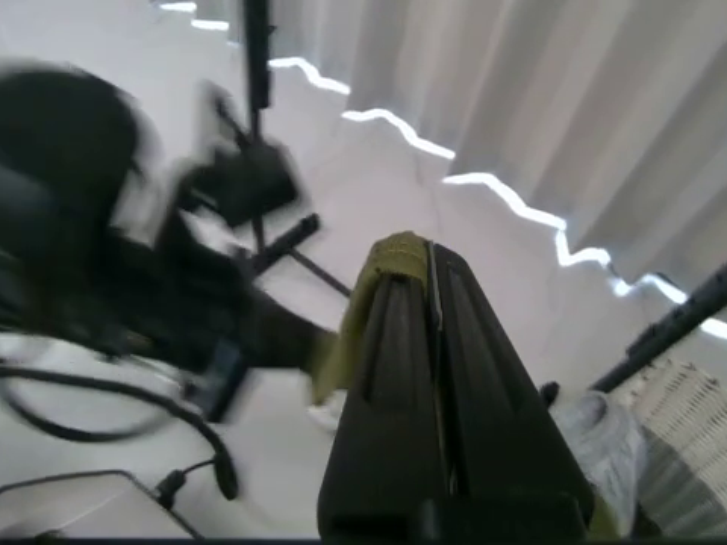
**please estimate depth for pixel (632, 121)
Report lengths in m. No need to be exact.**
1.12

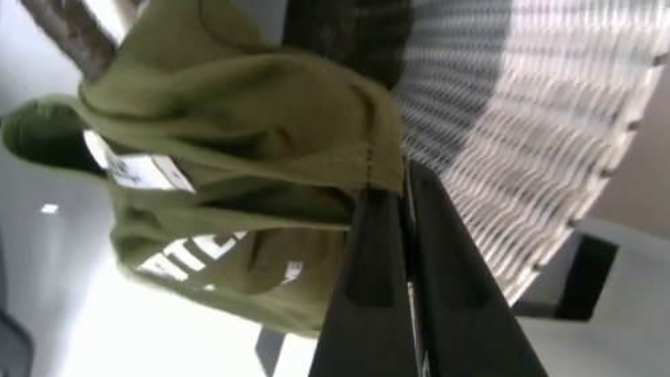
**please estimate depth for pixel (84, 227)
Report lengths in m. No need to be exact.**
0.59

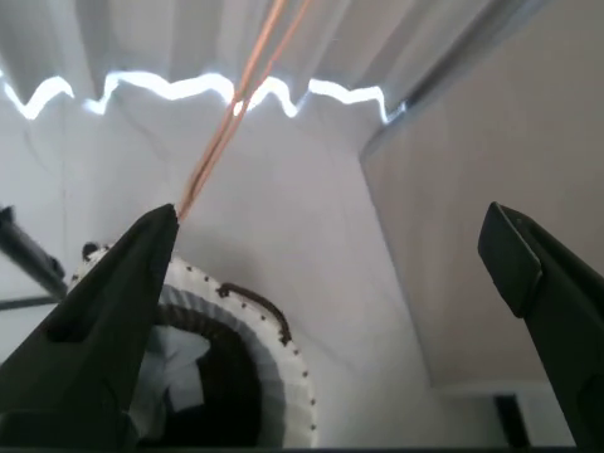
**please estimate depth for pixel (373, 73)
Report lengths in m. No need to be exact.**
1.37

